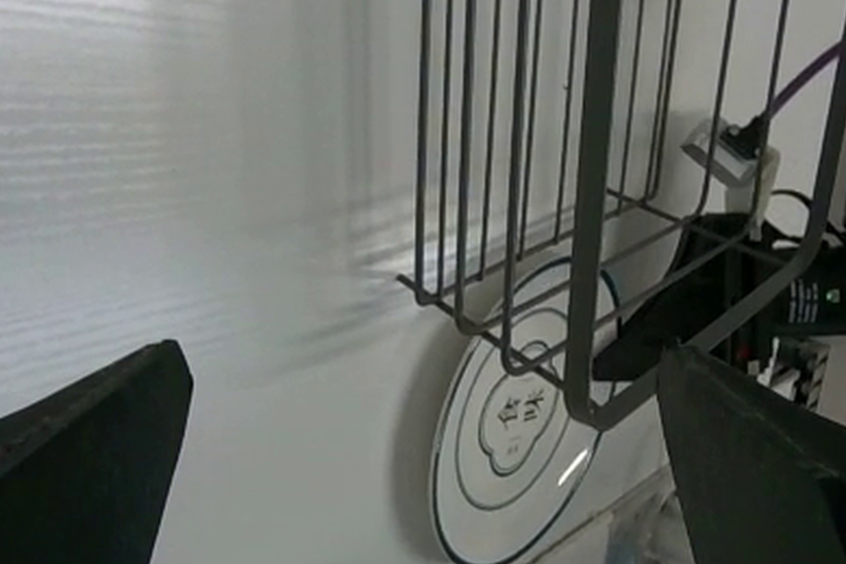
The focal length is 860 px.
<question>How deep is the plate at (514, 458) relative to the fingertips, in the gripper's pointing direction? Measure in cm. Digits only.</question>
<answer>14.2</answer>
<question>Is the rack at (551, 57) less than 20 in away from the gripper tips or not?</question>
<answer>yes</answer>
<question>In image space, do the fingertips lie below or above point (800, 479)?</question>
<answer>above</answer>
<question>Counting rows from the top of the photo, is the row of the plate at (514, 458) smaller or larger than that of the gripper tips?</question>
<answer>larger</answer>
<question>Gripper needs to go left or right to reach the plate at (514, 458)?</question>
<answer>right</answer>
